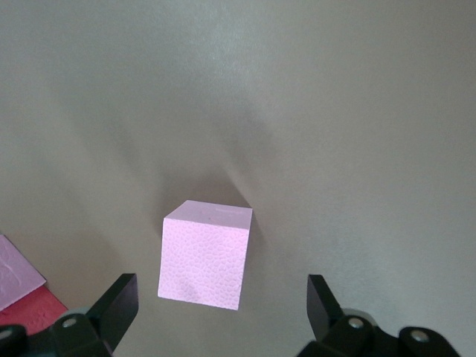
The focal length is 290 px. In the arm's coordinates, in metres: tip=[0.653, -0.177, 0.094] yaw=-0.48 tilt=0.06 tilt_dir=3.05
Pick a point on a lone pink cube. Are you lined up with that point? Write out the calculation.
Lone pink cube: pixel (202, 255)
Where the gripper would land: (228, 264)
Offset right in the image ≈ -0.018 m
Offset up in the image ≈ 0.006 m
Image right, in the arm's axes = (cos(yaw), sin(yaw)) = (cos(-0.48), sin(-0.48)) = (0.887, -0.462)
Image up, in the arm's axes = (-sin(yaw), cos(yaw)) = (0.462, 0.887)
Move = offset right × image right + offset up × image up = -0.018 × (0.887, -0.462) + 0.006 × (0.462, 0.887) = (-0.013, 0.014) m
Target = tip + move = (0.653, -0.177) + (-0.013, 0.014) = (0.640, -0.163) m
Distance to move = √((-0.013)² + 0.014²) = 0.019 m
Lined up (within 0.02 m)? 0.019 < 0.02, so yes
